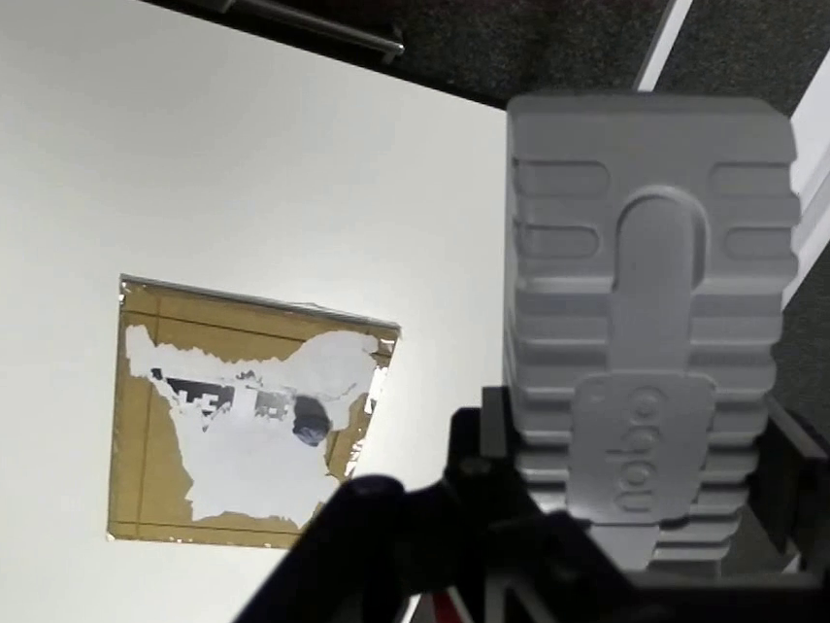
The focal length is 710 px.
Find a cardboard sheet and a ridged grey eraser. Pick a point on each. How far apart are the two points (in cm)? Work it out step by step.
Cardboard sheet: at (147, 455), depth ≈ 58.6 cm
Ridged grey eraser: at (654, 319), depth ≈ 13.8 cm
Gap in the image plane ≈ 33.8 cm
Depth gap = 58.6 - 13.8 = 44.8 cm
Straight-line distance = √(gap in the image plane² + depth gap²) = √(33.8² + 44.8²) = 56.1 cm
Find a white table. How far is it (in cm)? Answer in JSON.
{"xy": [29, 193], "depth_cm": 44.7}
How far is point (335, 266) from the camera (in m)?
0.515
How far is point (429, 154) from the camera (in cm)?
48.0
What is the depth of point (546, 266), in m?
0.133
